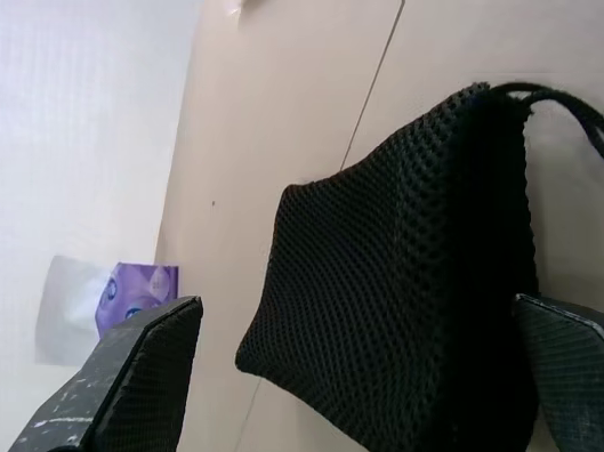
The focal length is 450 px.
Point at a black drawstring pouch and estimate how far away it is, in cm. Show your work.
Position in the image: (401, 261)
Endpoints: (343, 431), (546, 88)
Size in the image = √((546 - 343)² + (431 - 88)²) = 399 px
Actual size ≈ 10.1 cm
Distance = focal length × actual size / size in the image = 450 × 10.1 / 399 = 11.4 cm
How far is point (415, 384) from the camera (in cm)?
10.0
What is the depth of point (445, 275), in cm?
9.6
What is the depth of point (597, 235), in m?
0.091
